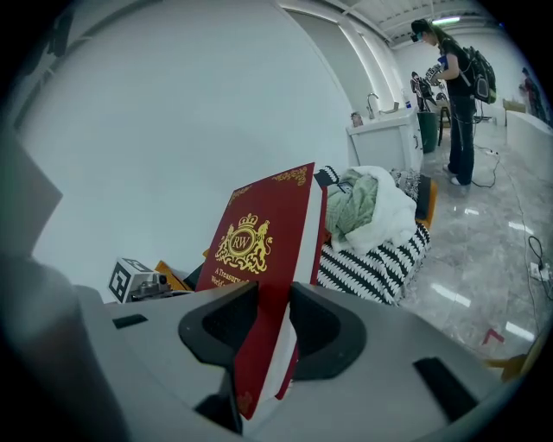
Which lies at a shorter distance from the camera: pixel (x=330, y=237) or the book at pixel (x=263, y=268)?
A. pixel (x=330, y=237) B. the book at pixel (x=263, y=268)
B
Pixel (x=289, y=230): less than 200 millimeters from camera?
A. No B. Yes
B
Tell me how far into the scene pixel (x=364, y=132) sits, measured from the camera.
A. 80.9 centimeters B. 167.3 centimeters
A
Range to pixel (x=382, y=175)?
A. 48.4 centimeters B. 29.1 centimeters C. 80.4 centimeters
A
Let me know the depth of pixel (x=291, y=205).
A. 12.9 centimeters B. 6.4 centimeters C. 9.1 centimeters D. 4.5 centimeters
A
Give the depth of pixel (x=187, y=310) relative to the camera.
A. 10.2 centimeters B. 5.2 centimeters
B
